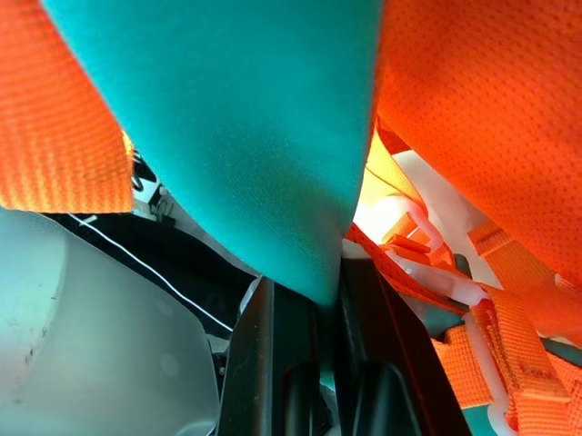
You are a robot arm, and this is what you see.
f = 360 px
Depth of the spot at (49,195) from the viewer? 0.069 m
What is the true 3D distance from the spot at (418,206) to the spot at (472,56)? 0.108 m
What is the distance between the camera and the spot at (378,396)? 0.062 m
